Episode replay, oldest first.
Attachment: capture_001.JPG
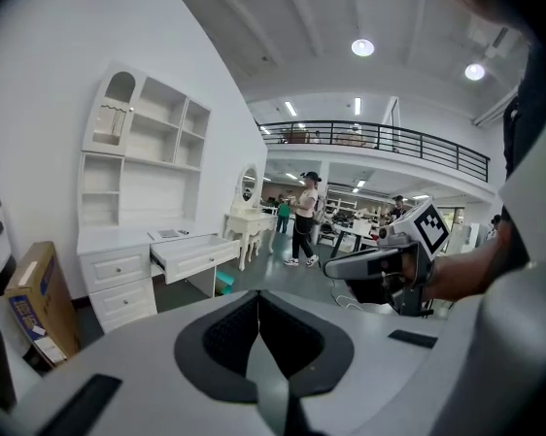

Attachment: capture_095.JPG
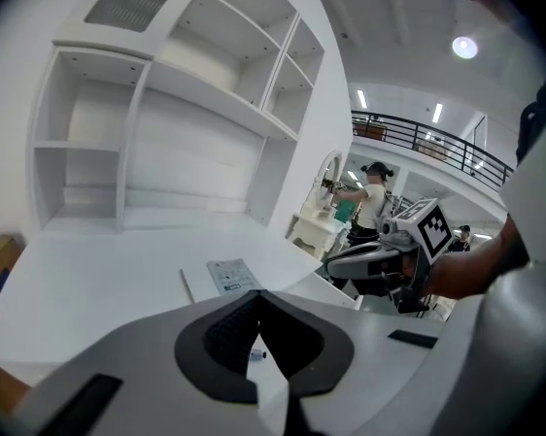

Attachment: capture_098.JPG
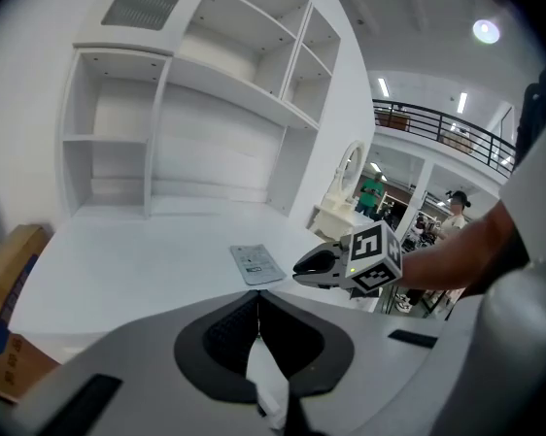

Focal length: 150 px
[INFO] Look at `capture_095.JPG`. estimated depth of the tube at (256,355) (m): 0.3
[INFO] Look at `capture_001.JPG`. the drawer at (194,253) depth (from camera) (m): 0.7
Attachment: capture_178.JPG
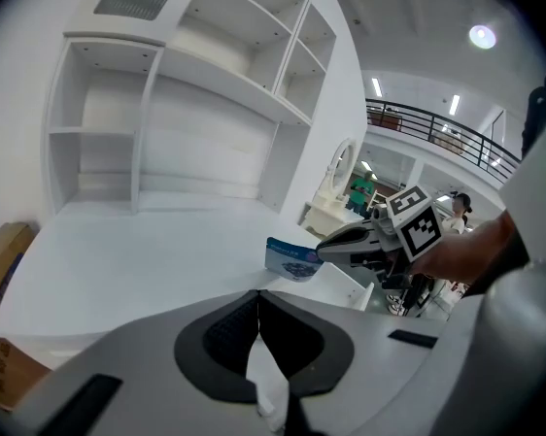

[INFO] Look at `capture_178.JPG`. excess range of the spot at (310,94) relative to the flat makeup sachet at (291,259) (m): 0.4
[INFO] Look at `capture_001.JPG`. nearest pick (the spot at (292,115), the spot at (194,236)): spot at (194,236)
